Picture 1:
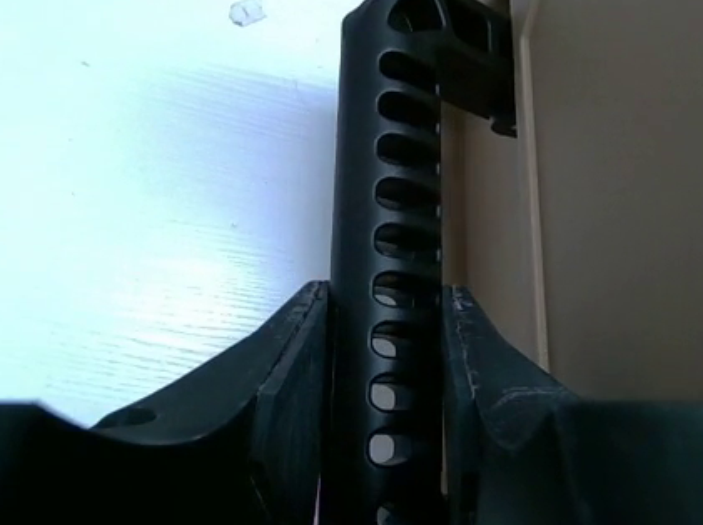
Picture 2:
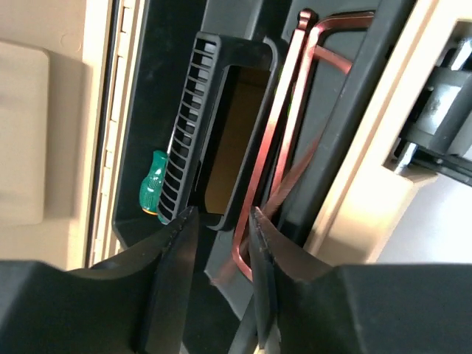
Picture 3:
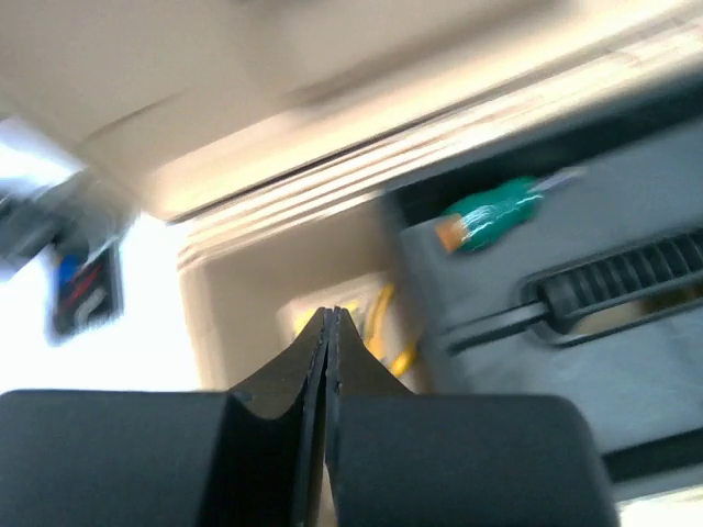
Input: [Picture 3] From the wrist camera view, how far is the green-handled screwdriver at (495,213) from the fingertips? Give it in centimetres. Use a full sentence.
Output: The green-handled screwdriver at (495,213) is located 16.7 centimetres from the end effector's fingertips.
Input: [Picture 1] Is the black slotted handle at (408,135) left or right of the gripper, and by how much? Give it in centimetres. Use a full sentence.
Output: To line the gripper up with the black slotted handle at (408,135), it needs to move 0.5 centimetres right.
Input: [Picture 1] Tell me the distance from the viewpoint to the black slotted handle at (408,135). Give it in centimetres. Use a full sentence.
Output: The camera sees the black slotted handle at (408,135) at a depth of 15.8 centimetres.
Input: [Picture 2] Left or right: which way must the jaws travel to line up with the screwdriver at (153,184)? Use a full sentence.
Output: Relative to my fingers, the screwdriver at (153,184) is on my left.
